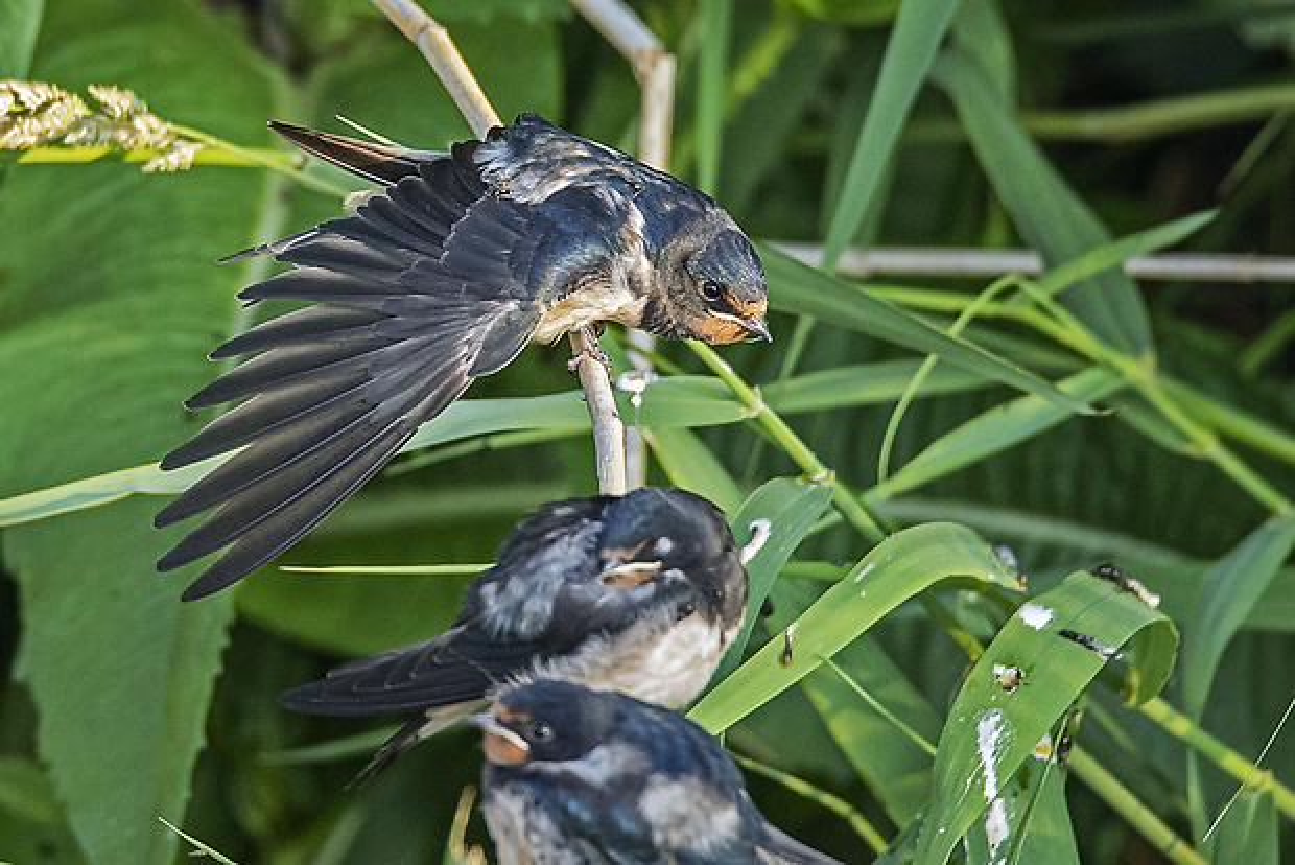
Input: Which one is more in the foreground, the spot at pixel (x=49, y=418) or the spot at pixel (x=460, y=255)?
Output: The spot at pixel (x=460, y=255).
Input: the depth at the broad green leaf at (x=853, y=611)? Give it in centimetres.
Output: 43.6 centimetres.
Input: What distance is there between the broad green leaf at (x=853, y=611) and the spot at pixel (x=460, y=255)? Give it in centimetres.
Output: 10.9 centimetres.
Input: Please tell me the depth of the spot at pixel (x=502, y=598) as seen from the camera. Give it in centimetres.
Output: 42.3 centimetres.
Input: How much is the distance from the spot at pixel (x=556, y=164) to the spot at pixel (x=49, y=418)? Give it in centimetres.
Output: 19.9 centimetres.
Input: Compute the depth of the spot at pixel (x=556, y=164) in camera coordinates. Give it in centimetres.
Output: 48.5 centimetres.
